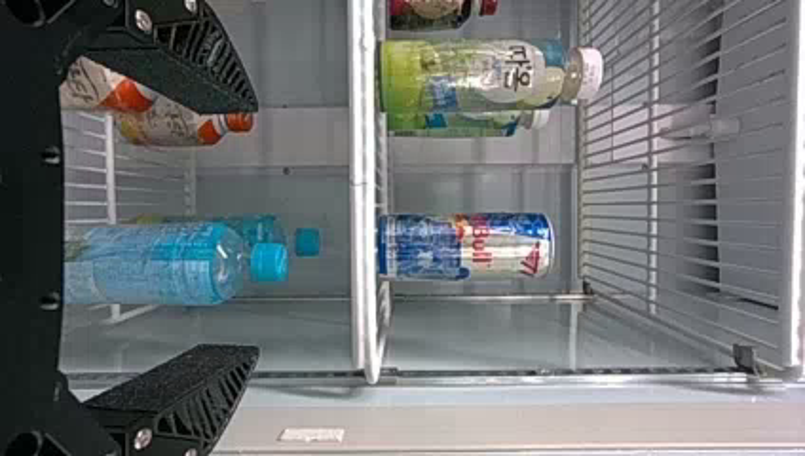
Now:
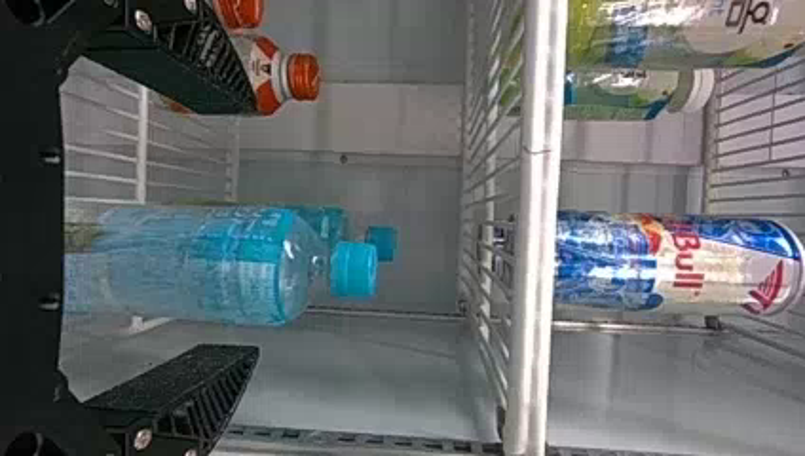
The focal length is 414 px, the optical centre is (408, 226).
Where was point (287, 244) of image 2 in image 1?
[220, 247]
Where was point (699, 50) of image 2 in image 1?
[494, 101]
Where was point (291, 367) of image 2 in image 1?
[238, 339]
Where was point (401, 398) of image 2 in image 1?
[314, 353]
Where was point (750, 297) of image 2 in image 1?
[523, 266]
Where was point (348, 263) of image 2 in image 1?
[262, 258]
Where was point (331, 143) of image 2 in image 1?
[273, 159]
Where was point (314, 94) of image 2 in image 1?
[248, 126]
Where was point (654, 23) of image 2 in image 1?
[457, 87]
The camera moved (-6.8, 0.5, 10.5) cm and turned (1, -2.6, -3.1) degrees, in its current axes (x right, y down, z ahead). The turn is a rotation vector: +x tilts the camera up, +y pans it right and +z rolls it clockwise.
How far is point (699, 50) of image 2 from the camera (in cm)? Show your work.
Match in image 1: (494, 101)
Lens distortion: small
Without the rotation = (494, 101) rotated by (-1, 2.6, 3.1) degrees = (520, 113)
Parallax in x = 520 - 699 = -179 px
Pixels from centre = 520 - 408 = 112 px
Depth = (focal length * move right - pixels from centre * move ahead) / parallax = (414 * (-6.8) - 112 * 10.5) / (-179) = (-2815.2 - 1176) / (-179) = -3991.2 / (-179) = 22.3 cm
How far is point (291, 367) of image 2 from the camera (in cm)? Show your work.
Match in image 1: (238, 339)
Lens distortion: small
Without the rotation = (238, 339) rotated by (-1, 2.6, 3.1) degrees = (253, 336)
Parallax in x = 253 - 291 = -38 px
Pixels from centre = 253 - 408 = -155 px
Depth = (focal length * move right - pixels from centre * move ahead) / parallax = (414 * (-6.8) - (-155) * 10.5) / (-38) = (-2815.2 - (-1627.5)) / (-38) = -1187.7 / (-38) = 31.3 cm
